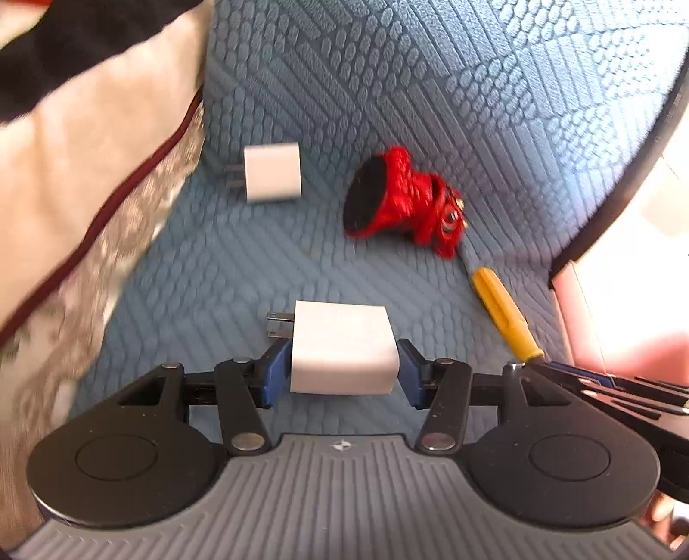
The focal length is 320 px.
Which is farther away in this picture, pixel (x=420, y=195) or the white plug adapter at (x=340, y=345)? pixel (x=420, y=195)
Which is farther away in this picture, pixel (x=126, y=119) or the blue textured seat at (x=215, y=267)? the blue textured seat at (x=215, y=267)
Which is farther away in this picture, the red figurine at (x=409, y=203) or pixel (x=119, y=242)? the red figurine at (x=409, y=203)
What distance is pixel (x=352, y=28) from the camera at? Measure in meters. 0.159 meters
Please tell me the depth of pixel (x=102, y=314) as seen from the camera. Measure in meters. 0.144 meters
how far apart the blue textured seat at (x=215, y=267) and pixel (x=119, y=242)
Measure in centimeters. 6.3 centimeters
